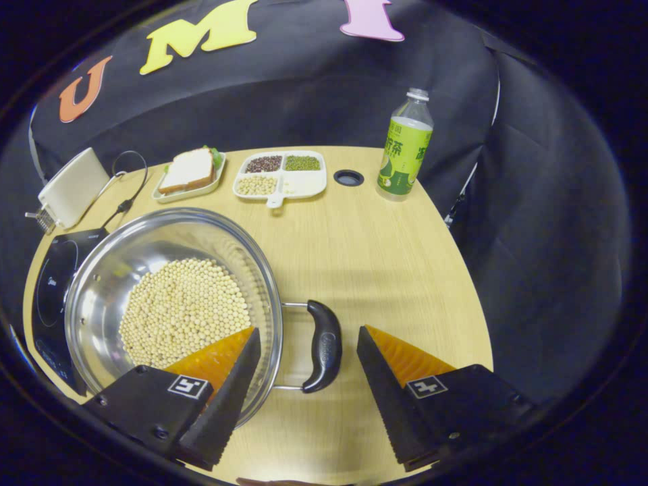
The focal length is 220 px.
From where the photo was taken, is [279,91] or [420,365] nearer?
[420,365]

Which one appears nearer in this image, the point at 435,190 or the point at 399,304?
the point at 399,304

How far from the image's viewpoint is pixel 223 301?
0.215 metres

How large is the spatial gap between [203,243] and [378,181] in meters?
0.290

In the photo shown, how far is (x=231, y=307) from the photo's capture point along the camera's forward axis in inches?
8.30

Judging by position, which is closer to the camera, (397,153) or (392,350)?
(392,350)

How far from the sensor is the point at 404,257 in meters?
0.278

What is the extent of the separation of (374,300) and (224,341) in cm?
17.3

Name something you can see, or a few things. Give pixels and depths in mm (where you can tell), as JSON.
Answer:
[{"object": "induction cooktop", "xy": [50, 290]}, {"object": "sandwich", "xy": [190, 174], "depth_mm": 336}, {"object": "pot", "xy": [173, 307], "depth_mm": 203}, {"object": "white toaster", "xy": [72, 187]}, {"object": "green bottle", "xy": [405, 145], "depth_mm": 264}, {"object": "wooden table", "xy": [372, 256], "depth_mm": 277}]

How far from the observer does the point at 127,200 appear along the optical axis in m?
0.321

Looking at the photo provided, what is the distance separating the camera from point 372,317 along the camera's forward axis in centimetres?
22.4

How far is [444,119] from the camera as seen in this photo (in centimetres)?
49.3

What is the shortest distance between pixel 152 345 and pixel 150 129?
681mm

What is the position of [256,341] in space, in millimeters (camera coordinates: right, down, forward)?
(-44, 75, 127)

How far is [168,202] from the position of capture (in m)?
0.336

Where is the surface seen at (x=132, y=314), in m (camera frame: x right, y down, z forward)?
(-0.243, 0.104, 0.183)

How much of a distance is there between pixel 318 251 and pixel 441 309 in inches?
7.06

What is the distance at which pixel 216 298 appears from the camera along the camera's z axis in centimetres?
21.7
